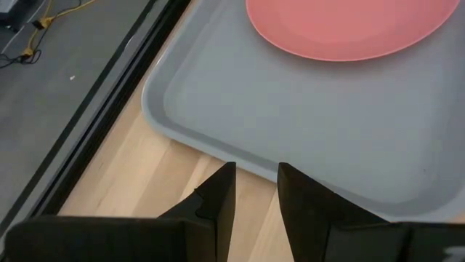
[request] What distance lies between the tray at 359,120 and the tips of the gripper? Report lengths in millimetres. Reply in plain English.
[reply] The gap from the gripper tips to the tray at 359,120 is around 195 millimetres.
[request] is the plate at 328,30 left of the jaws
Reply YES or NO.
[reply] NO.
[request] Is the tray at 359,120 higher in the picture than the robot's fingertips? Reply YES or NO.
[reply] YES.
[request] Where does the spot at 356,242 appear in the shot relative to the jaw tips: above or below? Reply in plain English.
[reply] The spot at 356,242 appears below the jaw tips in the shot.
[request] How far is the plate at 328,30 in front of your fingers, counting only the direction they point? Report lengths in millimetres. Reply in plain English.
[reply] Counting only the direction the gripper points, the plate at 328,30 is ahead of the jaw tips by 231 millimetres.
